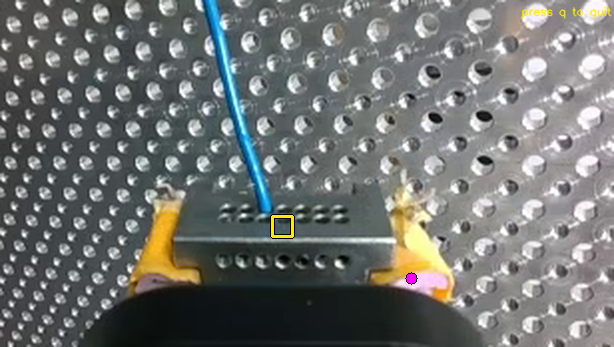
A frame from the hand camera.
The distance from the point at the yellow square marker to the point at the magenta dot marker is 28 millimeters.
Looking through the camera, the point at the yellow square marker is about 119 millimeters away.
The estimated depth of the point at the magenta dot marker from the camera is 119 millimeters.
